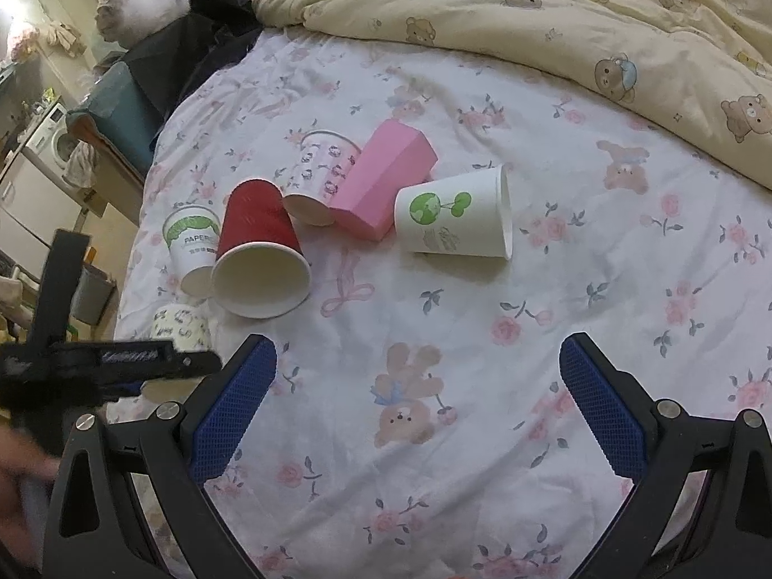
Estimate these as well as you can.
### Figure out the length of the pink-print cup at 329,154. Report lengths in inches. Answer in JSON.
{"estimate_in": 3.5}

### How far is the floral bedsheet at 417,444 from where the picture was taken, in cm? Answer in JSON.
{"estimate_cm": 19.8}

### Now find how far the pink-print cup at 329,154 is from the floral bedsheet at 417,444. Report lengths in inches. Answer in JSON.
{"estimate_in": 9.7}

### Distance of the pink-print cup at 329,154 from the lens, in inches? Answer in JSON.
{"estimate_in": 11.8}

